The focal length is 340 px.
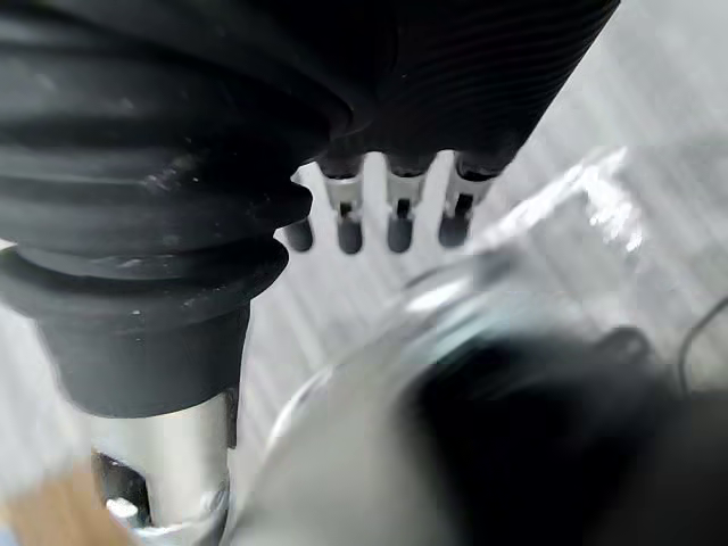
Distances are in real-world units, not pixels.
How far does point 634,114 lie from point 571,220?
18.2 cm

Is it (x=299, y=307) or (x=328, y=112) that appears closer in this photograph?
(x=328, y=112)

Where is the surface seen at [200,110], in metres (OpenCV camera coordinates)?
(-0.020, -0.024, 0.046)

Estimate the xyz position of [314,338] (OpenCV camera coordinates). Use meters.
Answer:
(-0.074, 0.096, 0.655)

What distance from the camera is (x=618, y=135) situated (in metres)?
0.534

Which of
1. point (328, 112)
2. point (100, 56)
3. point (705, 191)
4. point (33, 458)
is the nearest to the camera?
point (100, 56)

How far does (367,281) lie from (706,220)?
531 millimetres

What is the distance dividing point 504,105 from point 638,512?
12.1 cm

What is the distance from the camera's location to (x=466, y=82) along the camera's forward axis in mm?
73

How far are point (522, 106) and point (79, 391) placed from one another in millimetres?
113

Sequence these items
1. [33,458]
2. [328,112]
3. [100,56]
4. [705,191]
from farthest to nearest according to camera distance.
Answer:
[33,458] → [705,191] → [328,112] → [100,56]

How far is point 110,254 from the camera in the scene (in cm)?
5.2

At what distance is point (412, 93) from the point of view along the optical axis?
74mm

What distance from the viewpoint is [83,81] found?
39 mm

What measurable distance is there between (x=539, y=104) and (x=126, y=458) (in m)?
0.123

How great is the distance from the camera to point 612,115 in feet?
1.752

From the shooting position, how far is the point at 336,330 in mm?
643

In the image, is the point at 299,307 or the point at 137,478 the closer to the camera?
the point at 137,478

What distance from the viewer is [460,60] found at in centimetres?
6.7

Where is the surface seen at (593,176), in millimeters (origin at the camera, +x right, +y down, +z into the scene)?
(376, -174, 543)

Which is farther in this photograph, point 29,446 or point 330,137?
point 29,446

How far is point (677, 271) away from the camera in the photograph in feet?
1.747

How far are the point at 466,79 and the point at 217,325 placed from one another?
0.071 m
